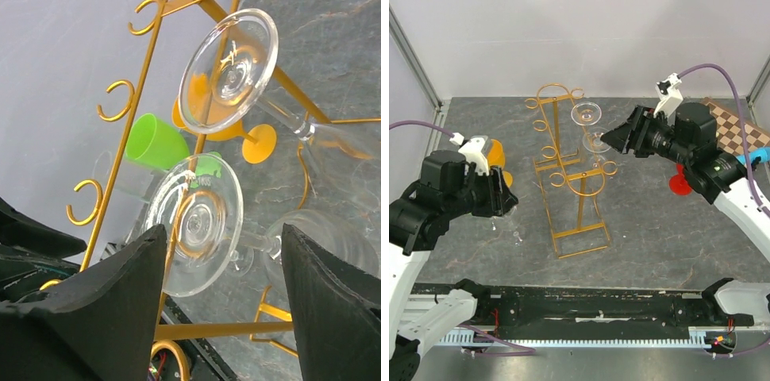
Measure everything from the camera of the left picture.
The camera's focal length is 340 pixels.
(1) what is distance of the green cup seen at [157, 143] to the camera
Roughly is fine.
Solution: 56 cm.
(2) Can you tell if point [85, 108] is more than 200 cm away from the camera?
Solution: No.
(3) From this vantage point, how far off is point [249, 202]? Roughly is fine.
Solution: 58 cm.
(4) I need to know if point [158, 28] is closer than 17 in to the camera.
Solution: Yes.
